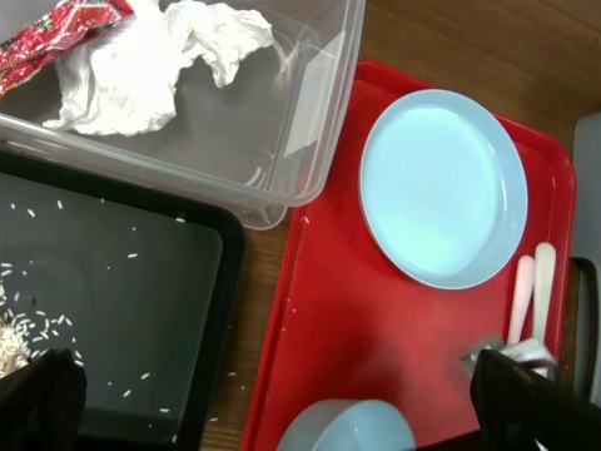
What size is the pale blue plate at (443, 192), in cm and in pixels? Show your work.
Real size ≈ 18.5 cm
Opposite edges: (443, 90), (443, 287)
Size in pixels = 287 − 90 = 197 px
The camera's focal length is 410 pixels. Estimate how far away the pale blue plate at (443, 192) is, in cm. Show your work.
Distance = focal length × real size ÷ size in pixels = 410 × 18.5 ÷ 197 = 38.5 cm
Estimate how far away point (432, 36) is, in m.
0.411
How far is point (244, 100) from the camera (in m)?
0.341
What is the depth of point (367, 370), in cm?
35.0
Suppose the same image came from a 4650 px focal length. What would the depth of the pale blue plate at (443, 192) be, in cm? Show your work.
Distance = focal length × real size ÷ size in pixels = 4650 × 18.5 ÷ 197 = 436.7 cm
